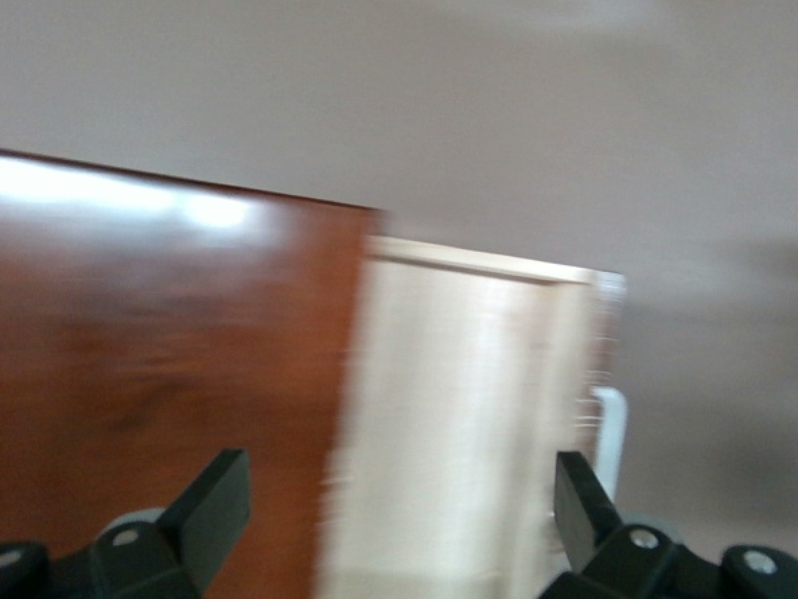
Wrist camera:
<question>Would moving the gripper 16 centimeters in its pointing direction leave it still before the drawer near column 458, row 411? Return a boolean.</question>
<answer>True</answer>
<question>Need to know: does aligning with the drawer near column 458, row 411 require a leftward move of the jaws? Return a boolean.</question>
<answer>False</answer>
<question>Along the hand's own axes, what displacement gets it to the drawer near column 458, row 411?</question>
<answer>2.8 centimeters right / 5.5 centimeters down / 22.5 centimeters forward</answer>
